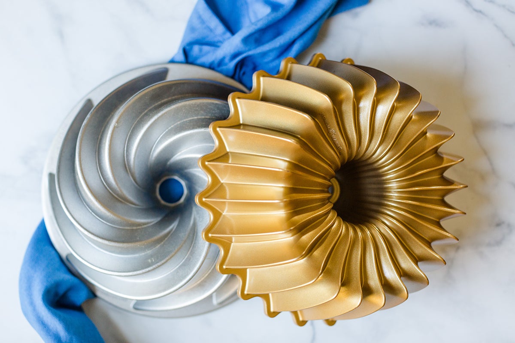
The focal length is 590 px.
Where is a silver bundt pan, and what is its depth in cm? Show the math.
Position in the image: (131, 185)
Endpoints: (139, 312), (141, 67)
Size in pixels = sqrt((141 - 139)^2 + (312 - 67)^2) = 245 px
Actual size ≈ 26.2 cm
Distance from the camera = focal length * actual size / size in pixels = 590 * 26.2 / 245 = 63.1 cm
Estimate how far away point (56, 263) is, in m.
0.67
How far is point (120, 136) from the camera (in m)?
0.61
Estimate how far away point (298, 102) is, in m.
0.54
